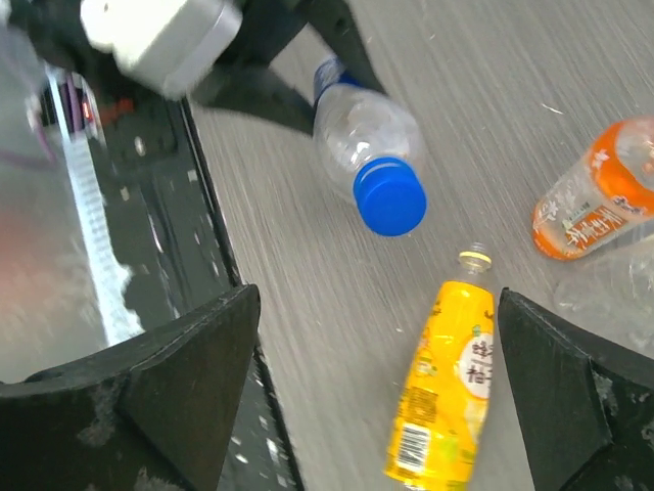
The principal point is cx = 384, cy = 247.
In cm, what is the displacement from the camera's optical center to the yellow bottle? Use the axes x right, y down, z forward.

(4.9, 11.8, 35.6)

